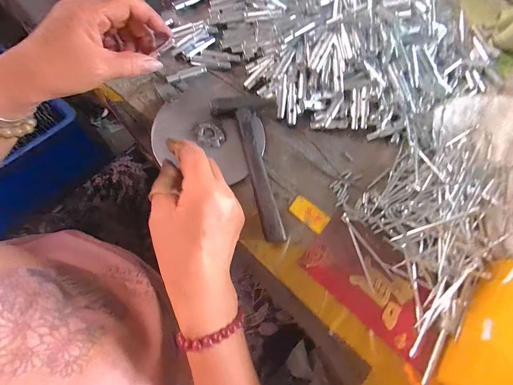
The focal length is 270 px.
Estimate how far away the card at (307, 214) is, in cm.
30.9
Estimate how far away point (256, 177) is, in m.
0.300
